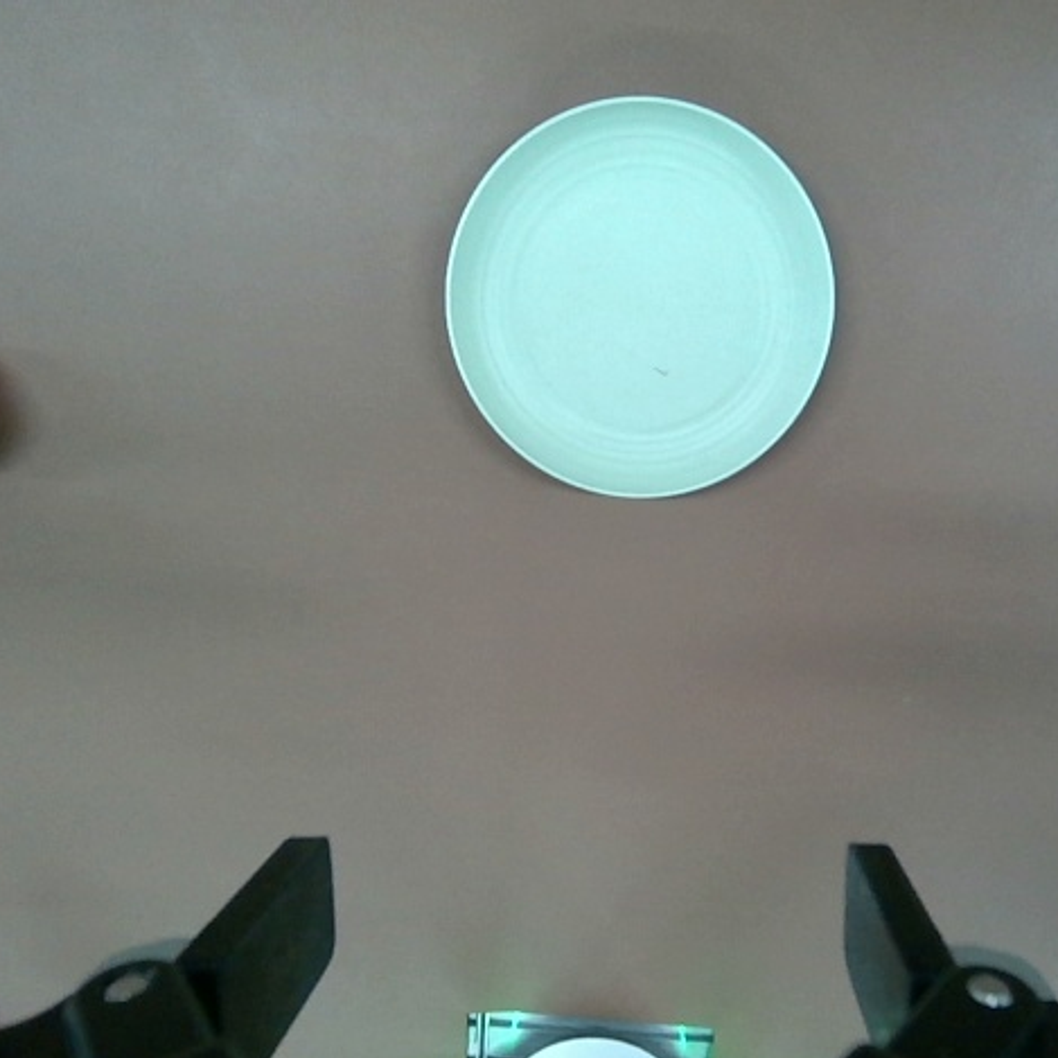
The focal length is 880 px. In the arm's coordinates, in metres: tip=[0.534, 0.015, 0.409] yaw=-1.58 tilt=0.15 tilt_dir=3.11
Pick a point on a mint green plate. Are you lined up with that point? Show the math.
Mint green plate: at (641, 280)
Going straight down, the gripper lands at: (633, 475)
Offset right in the picture ≈ 0.008 m
Offset up in the picture ≈ 0.116 m
Picture right, in the arm's axes = (cos(yaw), sin(yaw)) = (cos(-1.58), sin(-1.58)) = (-0.009, -1.000)
Picture up, in the arm's axes = (-sin(yaw), cos(yaw)) = (1.000, -0.009)
Move = offset right · picture right + offset up · picture up = 0.008 · (-0.009, -1.000) + 0.116 · (1.000, -0.009) = (0.116, -0.009) m
New position = tip + move = (0.534, 0.015) + (0.116, -0.009) = (0.650, 0.006) m
Length of the move = √(0.116² + (-0.009)²) = 0.116 m
Lined up (within 0.02 m)? 0.116 ≥ 0.02, so no
